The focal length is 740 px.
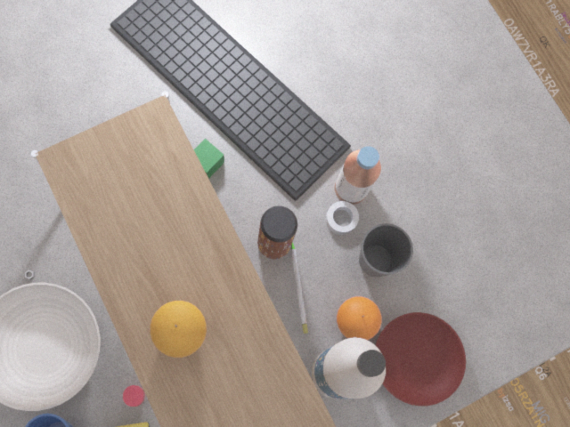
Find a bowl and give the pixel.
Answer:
(421, 358)

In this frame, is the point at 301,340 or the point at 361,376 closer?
the point at 361,376

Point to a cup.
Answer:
[385, 250]

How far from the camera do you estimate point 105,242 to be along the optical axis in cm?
92.7

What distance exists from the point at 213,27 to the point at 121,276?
512mm

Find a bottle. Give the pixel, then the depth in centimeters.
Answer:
(358, 175), 107.1 centimeters

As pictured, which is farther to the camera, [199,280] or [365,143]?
[365,143]

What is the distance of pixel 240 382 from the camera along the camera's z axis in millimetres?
895

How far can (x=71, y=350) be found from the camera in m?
1.102

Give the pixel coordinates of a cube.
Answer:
(209,157)

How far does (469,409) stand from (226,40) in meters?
1.227

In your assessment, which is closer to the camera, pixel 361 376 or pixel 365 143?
pixel 361 376

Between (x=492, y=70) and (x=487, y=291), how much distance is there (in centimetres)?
37.9

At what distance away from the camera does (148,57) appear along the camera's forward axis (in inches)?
47.96

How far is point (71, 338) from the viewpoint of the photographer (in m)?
1.106

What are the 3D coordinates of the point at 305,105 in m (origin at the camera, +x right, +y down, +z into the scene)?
(0.034, -0.178, 1.215)

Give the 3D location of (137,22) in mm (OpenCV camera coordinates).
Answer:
(-247, -320, 1229)

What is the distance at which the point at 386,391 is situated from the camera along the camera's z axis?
3.685 feet

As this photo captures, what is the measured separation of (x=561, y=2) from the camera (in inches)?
89.69

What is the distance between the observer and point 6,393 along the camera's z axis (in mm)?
1057

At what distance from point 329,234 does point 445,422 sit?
3.232 feet
